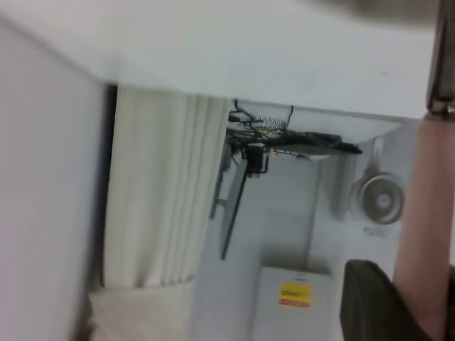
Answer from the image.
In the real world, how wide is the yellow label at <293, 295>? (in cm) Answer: 15.9
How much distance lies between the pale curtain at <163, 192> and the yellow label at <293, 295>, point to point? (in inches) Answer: 68.9
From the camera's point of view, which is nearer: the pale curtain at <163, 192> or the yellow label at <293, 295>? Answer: pale curtain
